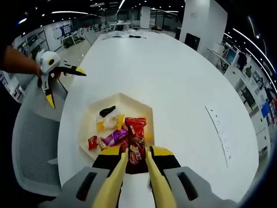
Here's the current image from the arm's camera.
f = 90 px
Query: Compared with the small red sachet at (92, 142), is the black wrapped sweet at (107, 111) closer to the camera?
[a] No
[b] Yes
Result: [a]
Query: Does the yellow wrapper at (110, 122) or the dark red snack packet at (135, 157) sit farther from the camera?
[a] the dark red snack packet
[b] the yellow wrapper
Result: [b]
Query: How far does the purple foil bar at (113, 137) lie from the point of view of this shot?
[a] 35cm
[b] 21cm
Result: [b]
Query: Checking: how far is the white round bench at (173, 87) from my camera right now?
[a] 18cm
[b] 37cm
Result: [b]
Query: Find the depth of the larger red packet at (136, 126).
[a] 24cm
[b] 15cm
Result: [b]
